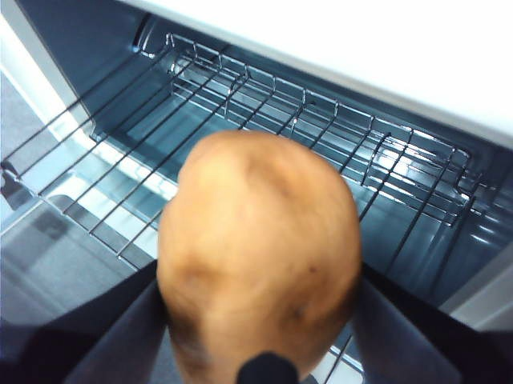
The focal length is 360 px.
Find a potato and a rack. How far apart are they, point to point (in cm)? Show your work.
Potato: at (256, 257), depth ≈ 8.2 cm
Rack: at (265, 103), depth ≈ 30.6 cm
Offset across the image ≈ 8.9 cm
Depth offset = 30.6 − 8.2 = 22.4 cm
Total distance = √(offset across the image² + depth offset²) = √(8.9² + 22.4²) = 24.1 cm
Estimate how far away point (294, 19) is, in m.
0.093
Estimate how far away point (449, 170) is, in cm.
29.0
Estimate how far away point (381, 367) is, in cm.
9.9
